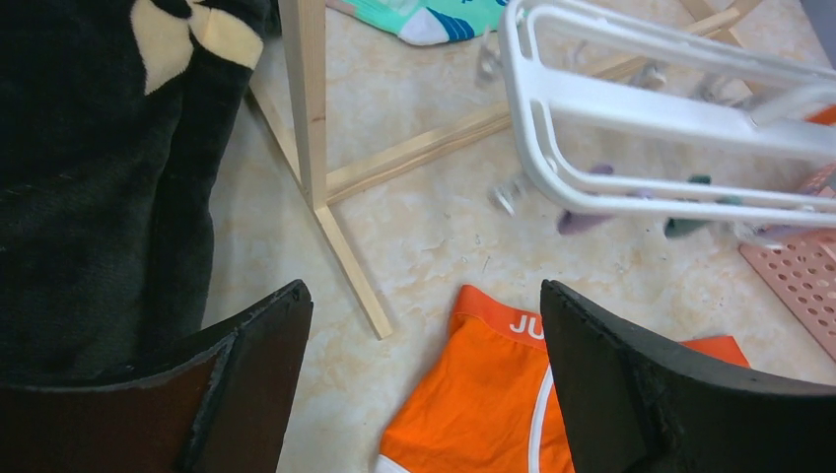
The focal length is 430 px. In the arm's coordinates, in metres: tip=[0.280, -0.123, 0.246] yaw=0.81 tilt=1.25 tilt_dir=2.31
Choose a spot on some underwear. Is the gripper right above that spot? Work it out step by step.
Underwear: at (477, 423)
Going straight down, the gripper lands at: (374, 356)
Gap right in the picture ≈ 0.087 m
Gap up in the picture ≈ -0.052 m
Picture right, in the arm's axes = (cos(yaw), sin(yaw)) = (cos(0.81), sin(0.81)) = (0.689, 0.724)
Picture up, in the arm's axes = (-sin(yaw), cos(yaw)) = (-0.724, 0.689)
Move = gap right · picture right + gap up · picture up = 0.087 · (0.689, 0.724) + (-0.052) · (-0.724, 0.689) = (0.098, 0.027) m
Target = tip + move = (0.280, -0.123) + (0.098, 0.027) = (0.378, -0.096) m
Length of the move = √(0.098² + 0.027²) = 0.102 m
Lined up (within 0.02 m)? 0.102 ≥ 0.02, so no
